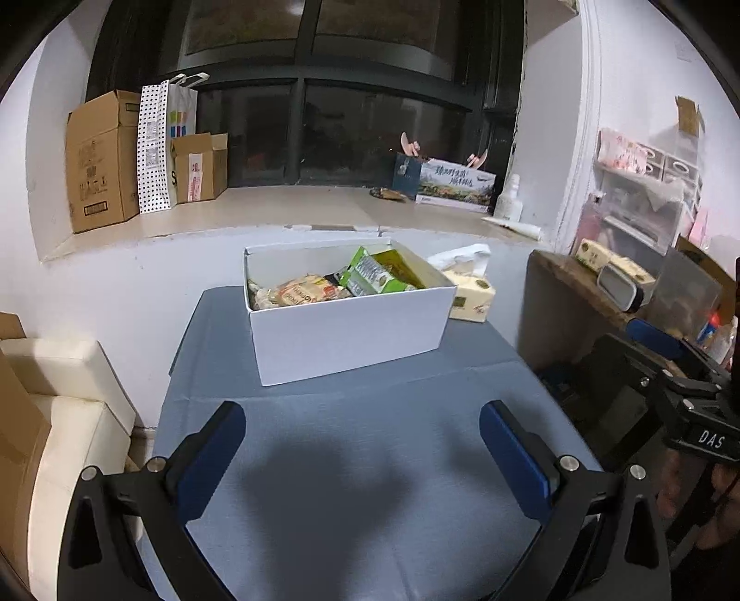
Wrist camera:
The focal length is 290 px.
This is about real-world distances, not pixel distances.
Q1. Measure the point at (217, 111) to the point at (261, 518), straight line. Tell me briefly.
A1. approx 45.8 in

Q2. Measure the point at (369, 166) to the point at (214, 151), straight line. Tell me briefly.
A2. approx 23.0 in

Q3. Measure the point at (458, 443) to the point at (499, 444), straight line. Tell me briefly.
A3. approx 10.1 in

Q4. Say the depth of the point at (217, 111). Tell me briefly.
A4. I'd say 28.4 in.

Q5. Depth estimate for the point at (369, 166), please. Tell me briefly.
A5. I'd say 38.9 in.

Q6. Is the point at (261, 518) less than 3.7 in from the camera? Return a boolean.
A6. False

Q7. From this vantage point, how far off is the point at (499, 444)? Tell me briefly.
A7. Close to 3.6 in.

